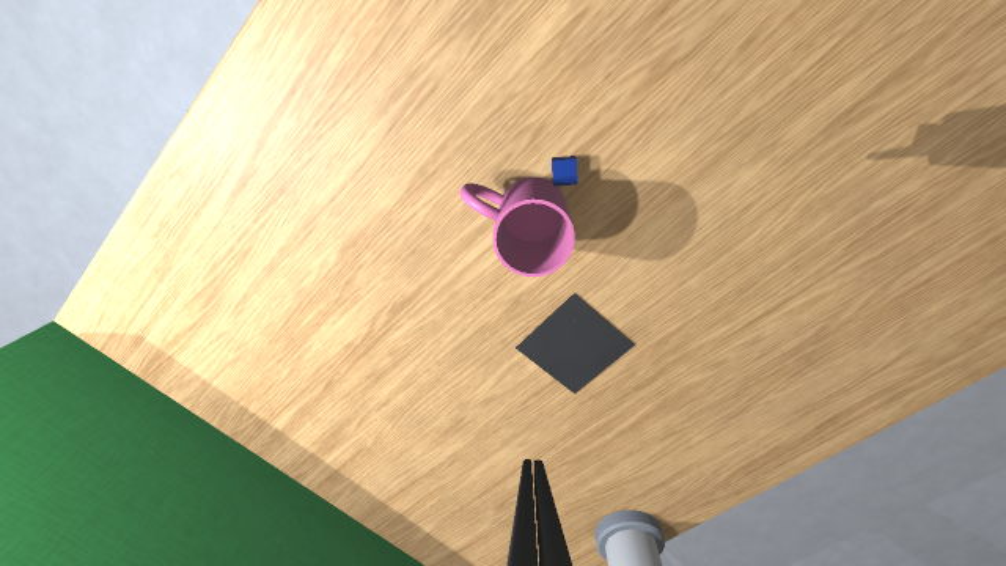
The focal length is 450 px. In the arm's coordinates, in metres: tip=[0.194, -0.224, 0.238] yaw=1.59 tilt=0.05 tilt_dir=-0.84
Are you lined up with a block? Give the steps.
Block: pixel (565, 170)
Going straight down, the gripper lands at: (530, 192)
Error right in the image ≈ 0.029 m
Error up in the image ≈ 0.023 m
Image right, in the arm's axes = (cos(yaw), sin(yaw)) = (cos(1.59), sin(1.59)) = (-0.019, 1.000)
Image up, in the arm's axes = (-sin(yaw), cos(yaw)) = (-1.000, -0.019)
Move = error right * image right + error up * image up = 0.029 * (-0.019, 1.000) + 0.023 * (-1.000, -0.019) = (-0.024, 0.029) m
Goal = tip + move = (0.194, -0.224) + (-0.024, 0.029) = (0.170, -0.195) m
Distance to move = sqrt((-0.024)^2 + 0.029^2) = 0.038 m
Lined up (within 0.02 m)? 0.038 >= 0.02, so no
